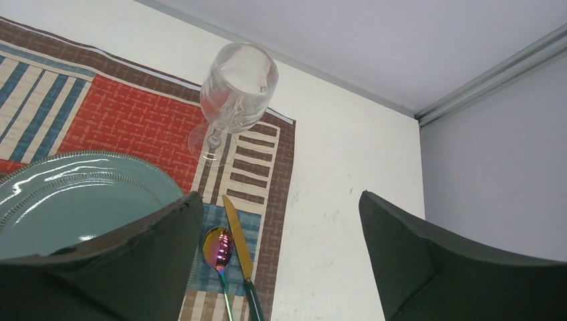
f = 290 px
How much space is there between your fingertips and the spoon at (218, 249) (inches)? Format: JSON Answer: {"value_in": 9.0}
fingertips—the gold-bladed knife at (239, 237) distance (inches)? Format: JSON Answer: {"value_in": 9.9}
